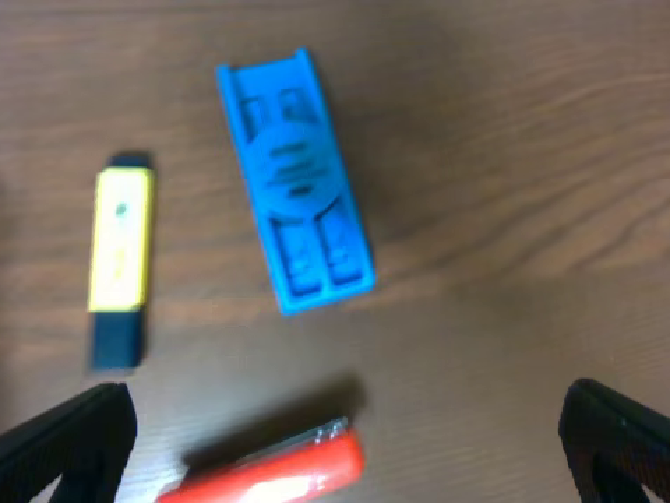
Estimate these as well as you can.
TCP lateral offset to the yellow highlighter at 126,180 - left 0.119 m
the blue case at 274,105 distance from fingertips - 0.212 m
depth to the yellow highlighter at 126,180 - 0.245 m
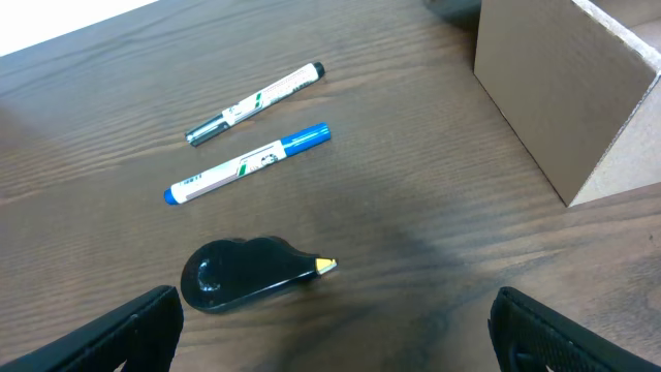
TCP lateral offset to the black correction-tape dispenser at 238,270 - left 0.057 m
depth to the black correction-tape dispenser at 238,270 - 0.205 m
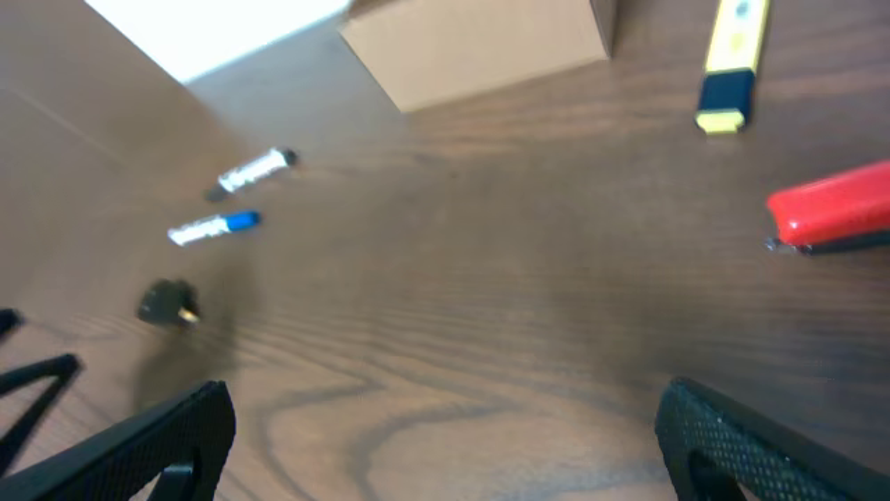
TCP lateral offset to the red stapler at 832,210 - right 0.150 m
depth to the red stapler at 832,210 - 0.172 m
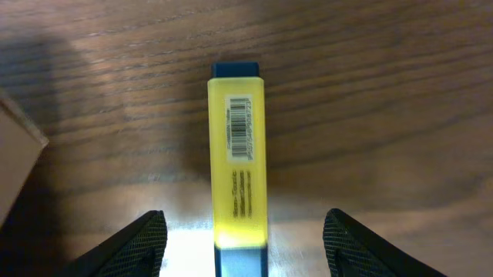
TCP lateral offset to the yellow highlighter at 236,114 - left 0.003 m
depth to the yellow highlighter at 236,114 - 0.109 m
